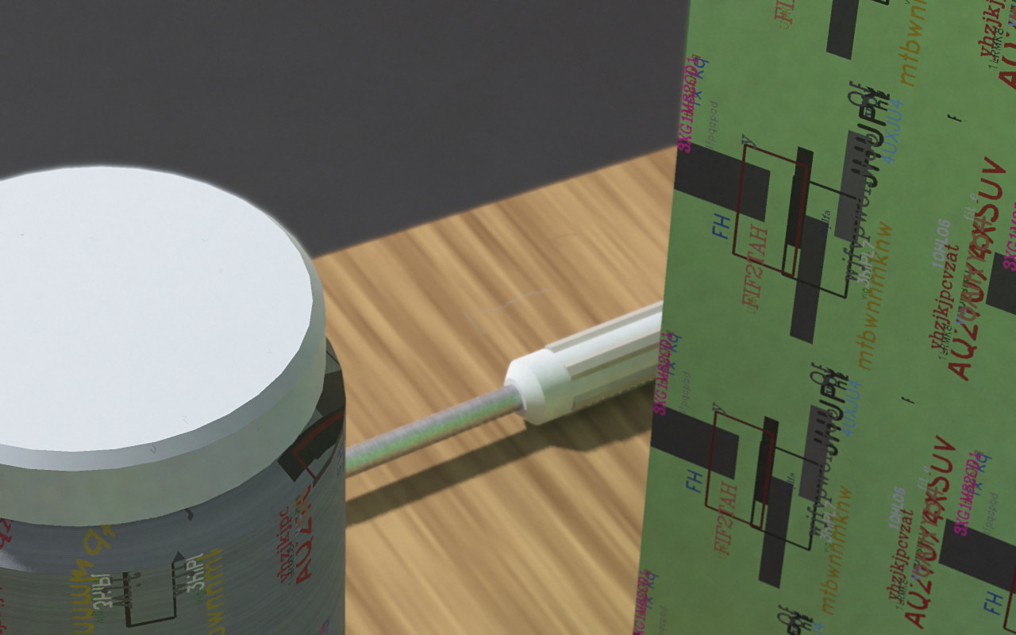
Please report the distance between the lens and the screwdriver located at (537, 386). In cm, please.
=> 62.3 centimetres, roughly.
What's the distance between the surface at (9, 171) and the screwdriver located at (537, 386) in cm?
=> 128.0 centimetres
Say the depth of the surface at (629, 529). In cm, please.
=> The camera is 60.9 centimetres from the surface at (629, 529).
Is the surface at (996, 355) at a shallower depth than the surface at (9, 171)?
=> Yes
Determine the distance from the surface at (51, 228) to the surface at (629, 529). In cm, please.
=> It comes to 18.2 centimetres.
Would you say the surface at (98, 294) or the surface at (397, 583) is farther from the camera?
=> Probably the surface at (397, 583).
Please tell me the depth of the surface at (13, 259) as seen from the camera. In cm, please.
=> 46.1 centimetres from the camera.
